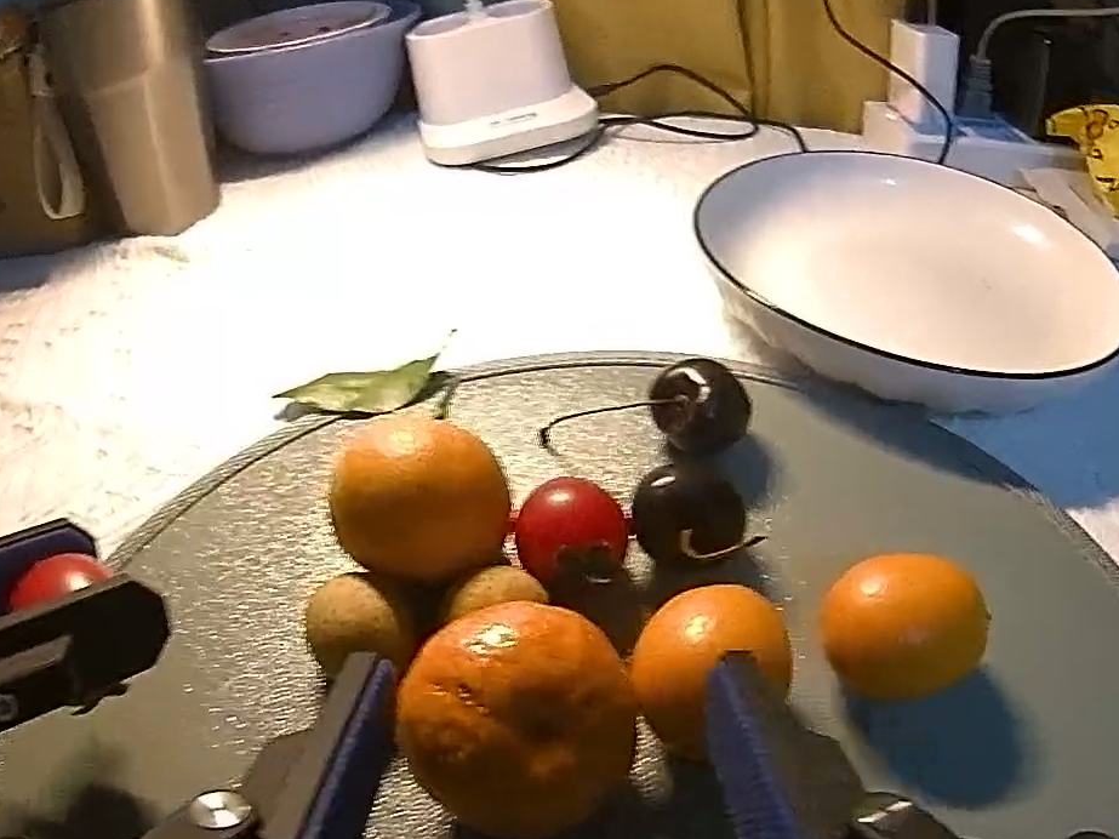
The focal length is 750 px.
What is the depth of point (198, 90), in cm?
33.3
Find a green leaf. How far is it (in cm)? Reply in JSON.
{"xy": [358, 389], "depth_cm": 24.5}
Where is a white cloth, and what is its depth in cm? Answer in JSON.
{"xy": [98, 357], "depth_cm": 28.2}
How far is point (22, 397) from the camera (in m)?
0.265
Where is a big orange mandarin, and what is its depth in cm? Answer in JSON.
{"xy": [515, 718], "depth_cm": 11.8}
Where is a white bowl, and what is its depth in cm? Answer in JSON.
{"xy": [917, 278], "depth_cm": 26.9}
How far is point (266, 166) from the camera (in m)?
0.422
